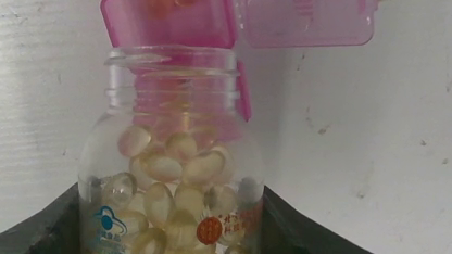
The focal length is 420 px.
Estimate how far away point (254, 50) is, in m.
0.159
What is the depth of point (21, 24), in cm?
14.9
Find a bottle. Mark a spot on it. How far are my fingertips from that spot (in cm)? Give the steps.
Where the fingertips would meet: at (171, 185), depth ≈ 14.9 cm
Bottle: at (172, 167), depth ≈ 9.6 cm
Forward = object depth - fingertip depth = 9.6 - 14.9 = -5.3 cm
Right of the fingertips ≈ 0.1 cm
Down from the fingertips ≈ -1.0 cm
Total distance = √(forward² + right² + down²) = √((-5.3)² + 0.1² + (-1.0)²) = 5.4 cm
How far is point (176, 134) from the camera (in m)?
0.098
